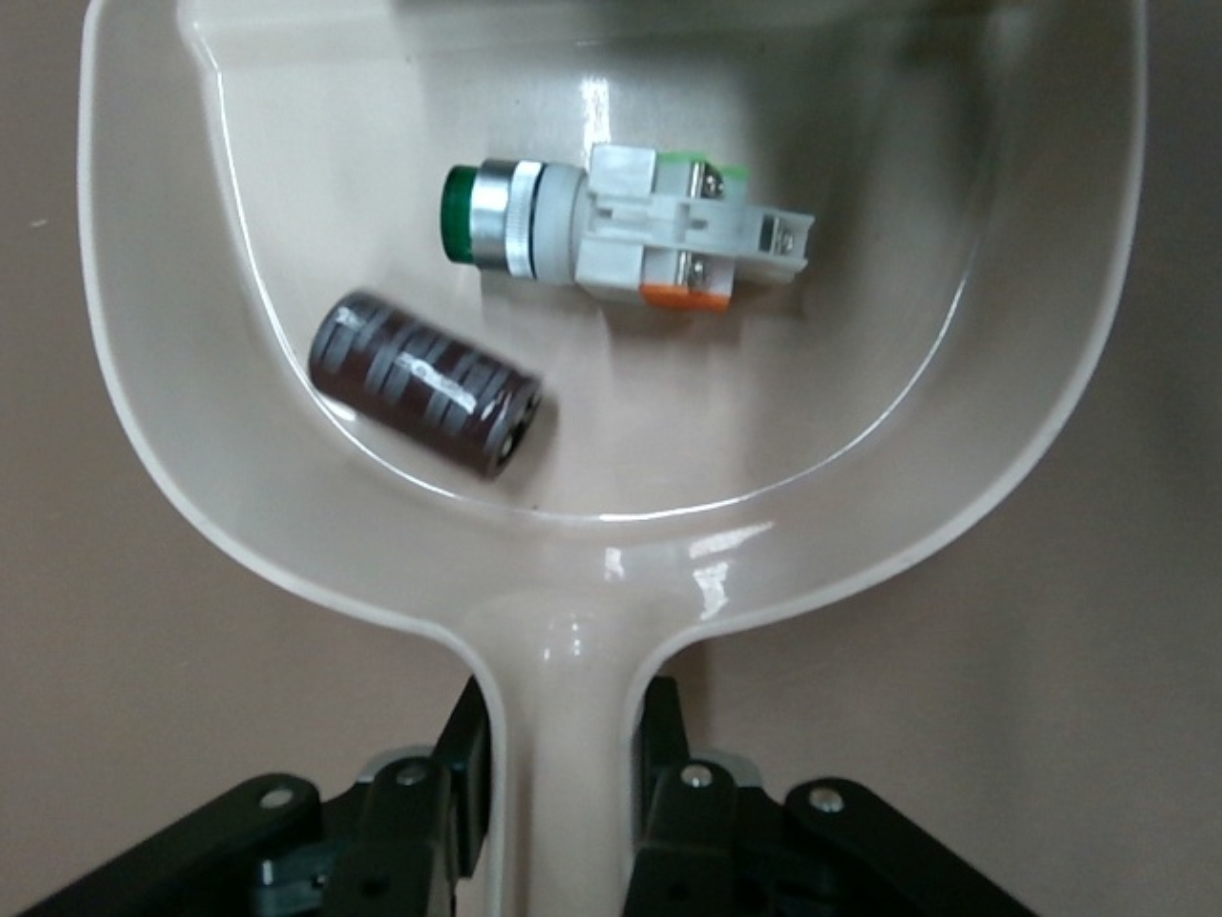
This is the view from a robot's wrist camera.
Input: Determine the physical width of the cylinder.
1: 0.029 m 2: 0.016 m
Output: 1
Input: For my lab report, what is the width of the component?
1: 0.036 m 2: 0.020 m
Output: 1
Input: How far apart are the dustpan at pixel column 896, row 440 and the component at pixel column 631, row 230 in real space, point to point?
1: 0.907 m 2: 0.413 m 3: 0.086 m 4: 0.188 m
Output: 3
